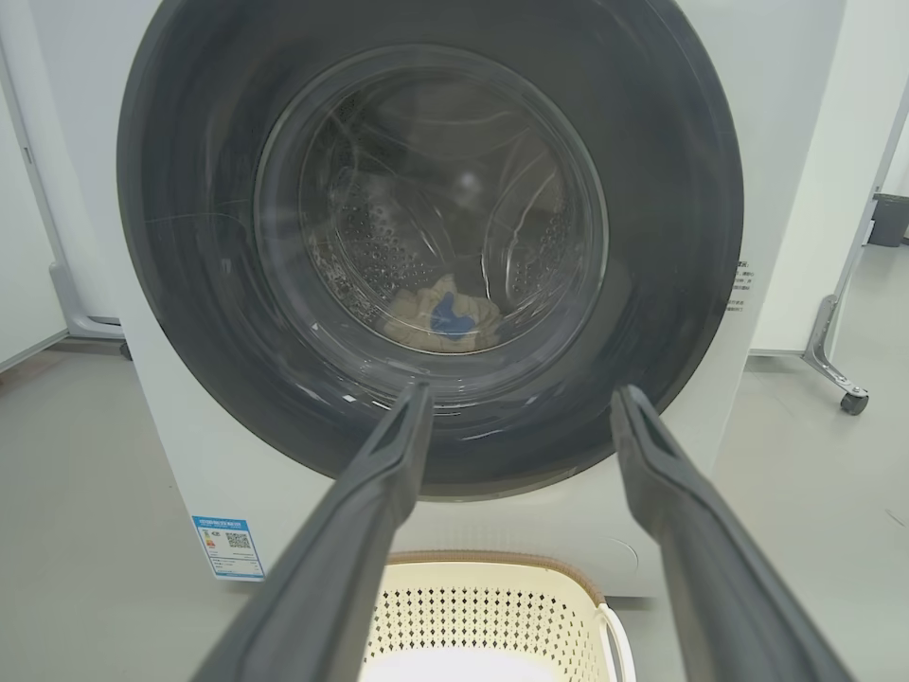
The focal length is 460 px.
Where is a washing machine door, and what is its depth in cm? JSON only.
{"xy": [200, 285], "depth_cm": 37.7}
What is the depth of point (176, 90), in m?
0.316
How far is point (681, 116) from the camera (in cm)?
31.6
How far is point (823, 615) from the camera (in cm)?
59.5
